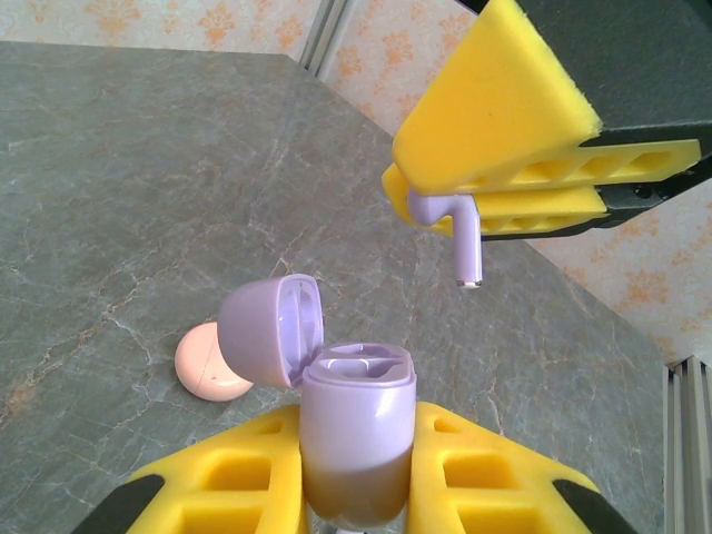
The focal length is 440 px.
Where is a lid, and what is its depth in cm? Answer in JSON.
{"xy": [270, 323], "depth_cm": 7.2}
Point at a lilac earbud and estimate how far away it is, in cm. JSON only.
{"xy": [426, 208], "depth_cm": 10.5}
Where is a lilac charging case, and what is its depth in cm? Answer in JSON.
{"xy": [357, 412], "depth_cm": 6.7}
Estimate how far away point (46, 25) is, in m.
0.431
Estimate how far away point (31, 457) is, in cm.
19.8
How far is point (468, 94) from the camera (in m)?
0.090
